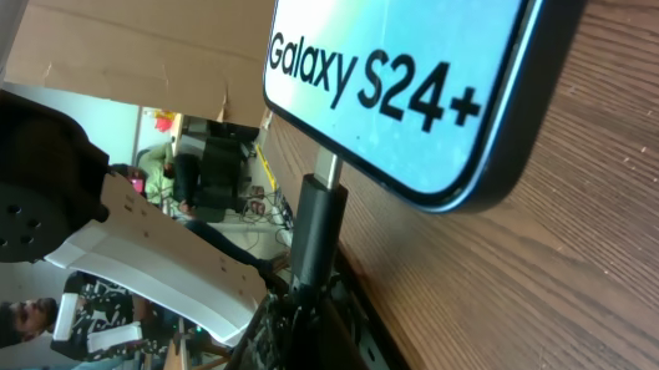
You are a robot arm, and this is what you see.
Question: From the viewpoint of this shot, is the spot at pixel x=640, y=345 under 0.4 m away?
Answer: yes

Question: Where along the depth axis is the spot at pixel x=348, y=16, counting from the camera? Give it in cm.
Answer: 7.0 cm

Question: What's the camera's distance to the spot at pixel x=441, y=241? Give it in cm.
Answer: 39.8 cm

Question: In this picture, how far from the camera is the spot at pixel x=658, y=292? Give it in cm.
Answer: 24.5 cm

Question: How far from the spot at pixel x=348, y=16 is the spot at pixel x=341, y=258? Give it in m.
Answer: 0.501 m

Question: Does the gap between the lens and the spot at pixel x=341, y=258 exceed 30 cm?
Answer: yes

